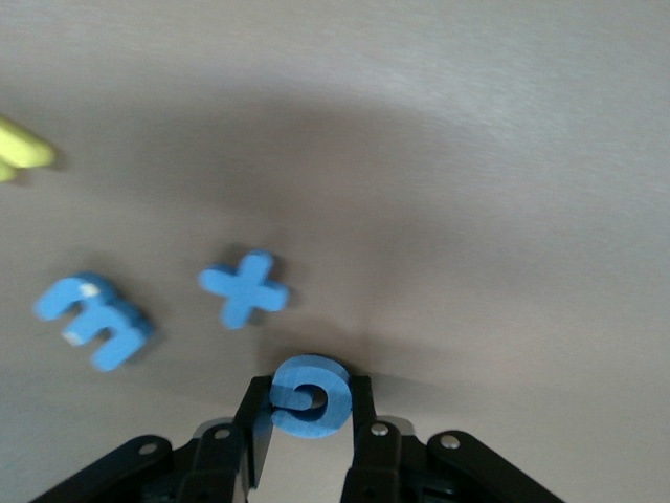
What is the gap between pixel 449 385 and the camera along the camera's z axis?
0.157 m

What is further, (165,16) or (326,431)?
(326,431)

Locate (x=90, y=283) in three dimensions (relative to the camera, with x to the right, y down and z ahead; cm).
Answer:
(-8.8, 1.1, 14.4)

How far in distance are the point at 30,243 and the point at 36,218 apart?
1.0cm

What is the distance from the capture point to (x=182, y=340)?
0.156 metres

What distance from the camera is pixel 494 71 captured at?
0.407 ft

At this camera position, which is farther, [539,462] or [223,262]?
[539,462]

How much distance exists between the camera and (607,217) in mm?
136

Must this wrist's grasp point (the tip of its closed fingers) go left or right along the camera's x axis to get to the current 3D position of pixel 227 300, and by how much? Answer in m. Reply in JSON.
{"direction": "left", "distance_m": 0.030}

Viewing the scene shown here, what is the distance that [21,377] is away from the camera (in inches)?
6.45

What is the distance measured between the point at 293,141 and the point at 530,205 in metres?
0.082

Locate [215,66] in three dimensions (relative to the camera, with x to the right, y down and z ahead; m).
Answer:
(-0.038, -0.059, 0.127)

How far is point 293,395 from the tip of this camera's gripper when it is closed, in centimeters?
1.8

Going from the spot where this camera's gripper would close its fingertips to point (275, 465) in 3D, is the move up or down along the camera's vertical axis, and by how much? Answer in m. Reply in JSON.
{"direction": "down", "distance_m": 0.031}

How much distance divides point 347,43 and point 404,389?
0.125 metres

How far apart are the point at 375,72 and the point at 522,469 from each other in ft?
0.546

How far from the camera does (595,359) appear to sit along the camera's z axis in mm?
152

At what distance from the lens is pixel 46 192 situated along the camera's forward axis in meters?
0.141

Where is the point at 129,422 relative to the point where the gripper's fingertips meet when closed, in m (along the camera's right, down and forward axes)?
(-0.076, 0.011, 0.005)

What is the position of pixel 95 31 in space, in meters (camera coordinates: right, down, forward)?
(-0.075, -0.069, 0.125)

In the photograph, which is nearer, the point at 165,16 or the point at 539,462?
the point at 165,16

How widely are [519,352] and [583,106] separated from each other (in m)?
0.088

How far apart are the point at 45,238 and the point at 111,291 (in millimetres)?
30

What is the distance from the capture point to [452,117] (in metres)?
0.129

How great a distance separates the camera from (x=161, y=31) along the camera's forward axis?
12.4cm
